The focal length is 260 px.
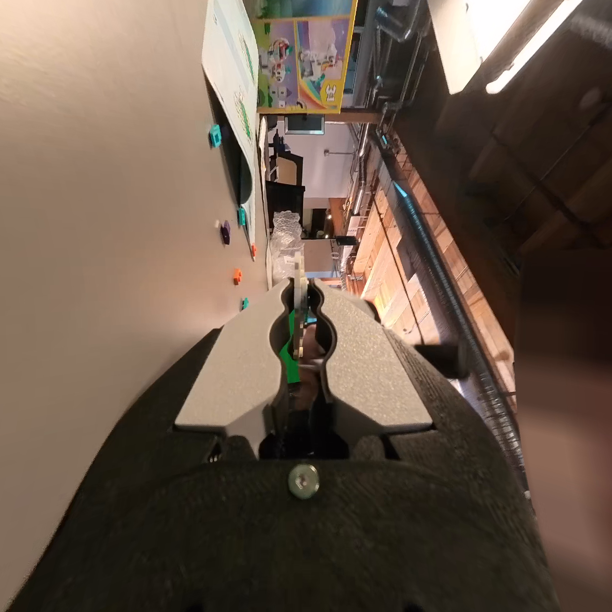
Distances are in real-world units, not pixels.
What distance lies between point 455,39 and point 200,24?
634 mm

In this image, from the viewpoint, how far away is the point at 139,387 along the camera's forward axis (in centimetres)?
7.7

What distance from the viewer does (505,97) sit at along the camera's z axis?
2.949m

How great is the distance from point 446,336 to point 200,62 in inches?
128.08

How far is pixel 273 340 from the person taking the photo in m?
0.093

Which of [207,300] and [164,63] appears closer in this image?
[164,63]

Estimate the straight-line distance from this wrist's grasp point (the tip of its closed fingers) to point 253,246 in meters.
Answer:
0.225

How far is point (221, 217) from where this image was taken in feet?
0.620

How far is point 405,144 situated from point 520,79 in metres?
1.721

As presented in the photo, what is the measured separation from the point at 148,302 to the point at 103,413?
35mm

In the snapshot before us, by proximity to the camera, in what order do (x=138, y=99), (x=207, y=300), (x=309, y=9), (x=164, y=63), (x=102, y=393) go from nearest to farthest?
(x=102, y=393)
(x=138, y=99)
(x=164, y=63)
(x=207, y=300)
(x=309, y=9)

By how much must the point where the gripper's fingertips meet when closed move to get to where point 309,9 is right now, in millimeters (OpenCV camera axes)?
(4, -340, 156)

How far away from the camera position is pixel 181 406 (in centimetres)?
6.8

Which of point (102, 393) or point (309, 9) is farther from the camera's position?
point (309, 9)

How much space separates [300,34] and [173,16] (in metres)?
0.308

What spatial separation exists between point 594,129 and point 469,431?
3575 millimetres

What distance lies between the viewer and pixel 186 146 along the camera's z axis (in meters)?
0.123

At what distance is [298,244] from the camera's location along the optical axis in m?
0.893

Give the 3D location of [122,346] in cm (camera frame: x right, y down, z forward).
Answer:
(-5.0, 1.1, 7.0)

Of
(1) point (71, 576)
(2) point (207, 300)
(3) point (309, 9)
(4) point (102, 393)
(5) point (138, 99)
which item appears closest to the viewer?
(1) point (71, 576)

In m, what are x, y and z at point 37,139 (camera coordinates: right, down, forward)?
(-0.050, -0.031, 0.047)

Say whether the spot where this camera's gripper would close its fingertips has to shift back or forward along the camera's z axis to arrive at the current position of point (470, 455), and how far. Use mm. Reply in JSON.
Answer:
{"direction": "back", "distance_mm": 94}

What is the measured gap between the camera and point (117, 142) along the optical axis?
0.232 feet

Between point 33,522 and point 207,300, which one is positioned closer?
point 33,522

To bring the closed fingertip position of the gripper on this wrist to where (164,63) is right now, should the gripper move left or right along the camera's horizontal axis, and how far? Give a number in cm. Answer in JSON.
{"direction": "left", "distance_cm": 5.7}

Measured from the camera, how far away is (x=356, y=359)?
3.25 inches

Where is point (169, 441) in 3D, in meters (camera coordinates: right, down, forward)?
(-0.032, 0.032, 0.060)
